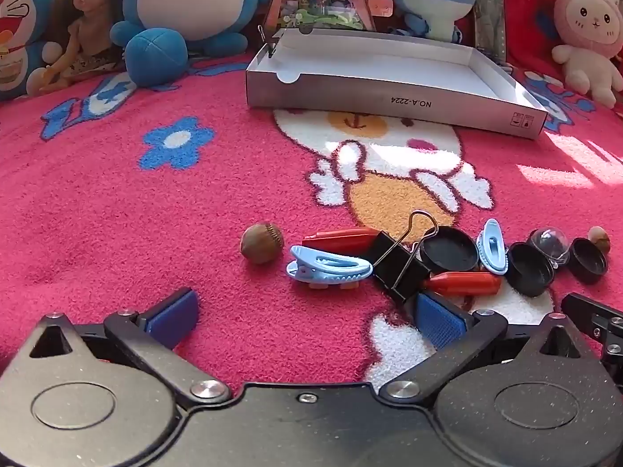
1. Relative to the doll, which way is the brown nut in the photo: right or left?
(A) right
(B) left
A
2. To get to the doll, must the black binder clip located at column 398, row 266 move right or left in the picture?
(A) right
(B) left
B
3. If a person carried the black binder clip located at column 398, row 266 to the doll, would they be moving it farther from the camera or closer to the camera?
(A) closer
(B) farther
B
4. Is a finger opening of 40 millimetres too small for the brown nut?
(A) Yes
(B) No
B
